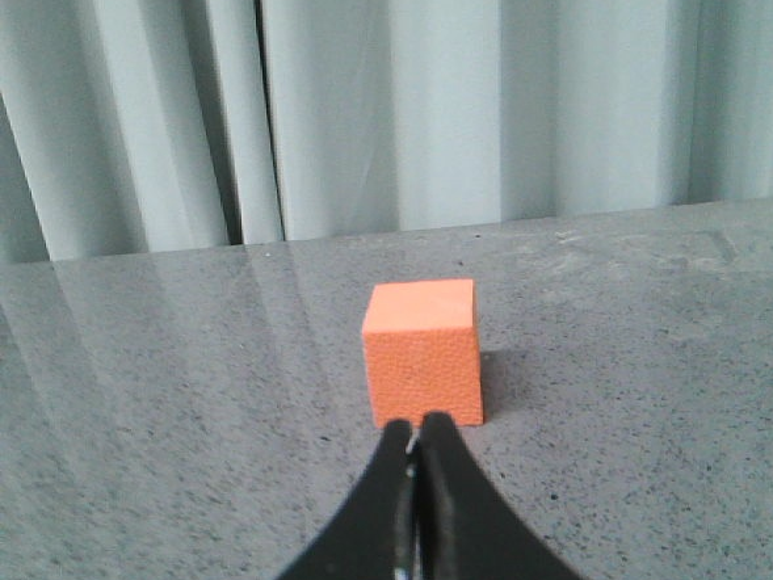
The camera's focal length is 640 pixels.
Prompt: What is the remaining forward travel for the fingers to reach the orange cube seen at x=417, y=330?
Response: About 7.9 inches.

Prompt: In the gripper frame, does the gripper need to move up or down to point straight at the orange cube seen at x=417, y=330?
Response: Down.

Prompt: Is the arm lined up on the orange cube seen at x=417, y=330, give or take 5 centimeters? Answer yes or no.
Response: No.

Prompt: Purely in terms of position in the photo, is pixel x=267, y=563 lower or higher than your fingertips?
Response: Lower.

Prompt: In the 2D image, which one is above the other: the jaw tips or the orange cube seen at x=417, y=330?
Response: The orange cube seen at x=417, y=330.

